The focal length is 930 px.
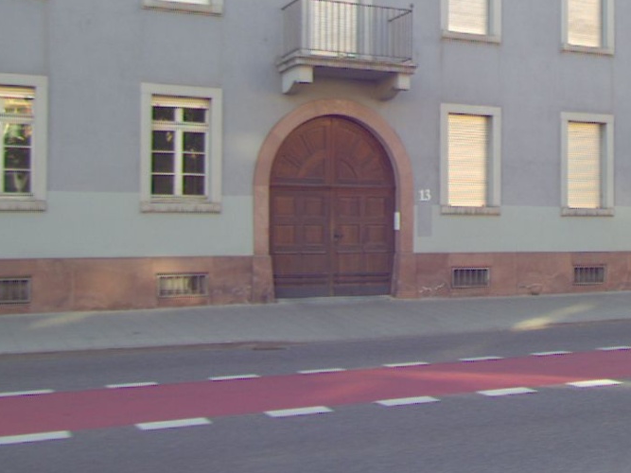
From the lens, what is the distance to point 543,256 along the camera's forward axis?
63.5ft

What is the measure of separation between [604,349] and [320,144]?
8585 millimetres

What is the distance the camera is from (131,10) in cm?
1634

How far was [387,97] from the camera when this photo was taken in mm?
18022

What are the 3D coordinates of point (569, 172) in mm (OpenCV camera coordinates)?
(5546, -1325, 19726)

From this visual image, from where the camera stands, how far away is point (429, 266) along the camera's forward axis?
60.4ft

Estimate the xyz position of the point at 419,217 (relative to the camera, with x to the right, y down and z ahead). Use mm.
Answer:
(2079, -362, 18315)

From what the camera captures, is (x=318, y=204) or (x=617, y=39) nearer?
(x=318, y=204)

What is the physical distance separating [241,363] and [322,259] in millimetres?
8152

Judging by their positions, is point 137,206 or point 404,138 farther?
point 404,138

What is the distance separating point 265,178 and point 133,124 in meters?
2.52

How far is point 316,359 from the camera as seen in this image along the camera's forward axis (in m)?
10.2

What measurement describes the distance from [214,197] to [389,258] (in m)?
3.70

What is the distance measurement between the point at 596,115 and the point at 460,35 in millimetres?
3792

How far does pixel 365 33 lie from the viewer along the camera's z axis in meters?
17.8

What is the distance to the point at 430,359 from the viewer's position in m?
9.75

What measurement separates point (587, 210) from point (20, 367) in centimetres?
1330

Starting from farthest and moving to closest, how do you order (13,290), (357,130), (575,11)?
(575,11), (357,130), (13,290)

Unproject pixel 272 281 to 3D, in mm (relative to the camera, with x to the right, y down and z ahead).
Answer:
(-743, 805, 17605)

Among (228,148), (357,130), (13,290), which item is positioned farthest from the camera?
(357,130)

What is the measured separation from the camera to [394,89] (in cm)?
1809

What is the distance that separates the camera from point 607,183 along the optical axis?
65.4 ft

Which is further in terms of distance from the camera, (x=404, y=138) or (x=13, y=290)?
(x=404, y=138)
